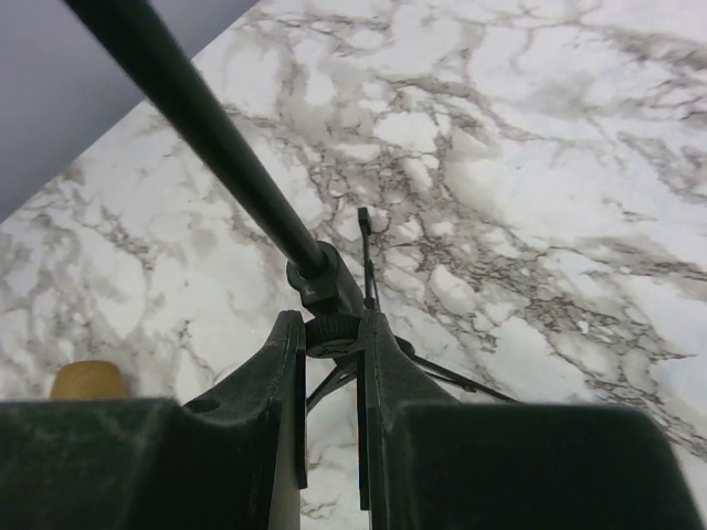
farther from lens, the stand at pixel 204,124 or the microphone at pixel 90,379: microphone
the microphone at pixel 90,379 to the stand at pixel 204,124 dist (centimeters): 27.1
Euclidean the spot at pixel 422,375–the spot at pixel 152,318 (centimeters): 30.5
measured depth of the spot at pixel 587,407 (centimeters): 3.3
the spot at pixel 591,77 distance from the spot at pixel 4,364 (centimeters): 53.0
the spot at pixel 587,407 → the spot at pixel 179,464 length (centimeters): 3.4
